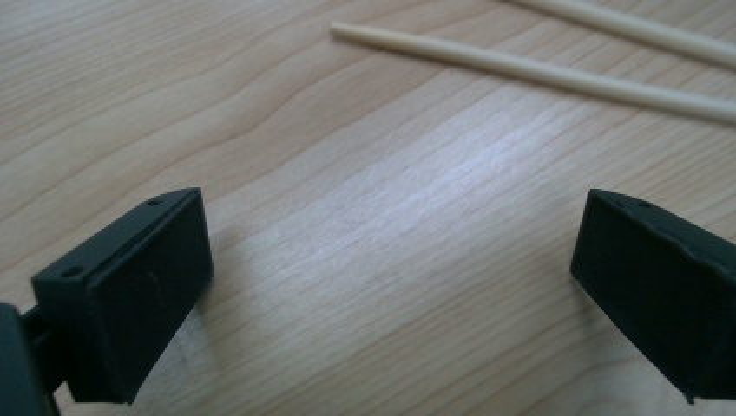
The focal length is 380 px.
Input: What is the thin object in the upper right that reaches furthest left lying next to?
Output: It is lying next to another thin, pale stick.
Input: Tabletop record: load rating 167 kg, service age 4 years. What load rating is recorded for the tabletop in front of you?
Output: The tabletop's recorded load rating is 167 kg.
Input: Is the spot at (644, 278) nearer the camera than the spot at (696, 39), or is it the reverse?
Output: spot at (644, 278)
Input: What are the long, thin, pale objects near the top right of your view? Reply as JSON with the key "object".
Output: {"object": "wooden sticks, possibly chopsticks"}
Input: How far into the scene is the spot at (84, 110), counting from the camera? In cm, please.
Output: 11.6
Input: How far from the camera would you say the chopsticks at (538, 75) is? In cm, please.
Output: 12.4
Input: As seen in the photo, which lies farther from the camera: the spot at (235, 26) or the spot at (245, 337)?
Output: spot at (235, 26)
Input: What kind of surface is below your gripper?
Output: A light wood-grain surface
